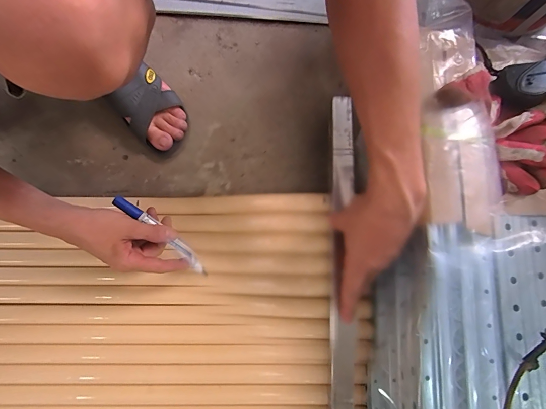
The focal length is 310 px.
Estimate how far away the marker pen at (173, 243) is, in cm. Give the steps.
Opposite edges: (113, 198), (207, 274)
True span across the line of sight: about 16.5 cm
Span in the image = sqrt((207 - 113)^2 + (274 - 198)^2) = 121 px
Distance from the camera = focal length * true span / span in the image = 310 * 16.5 / 121 = 42.3 cm
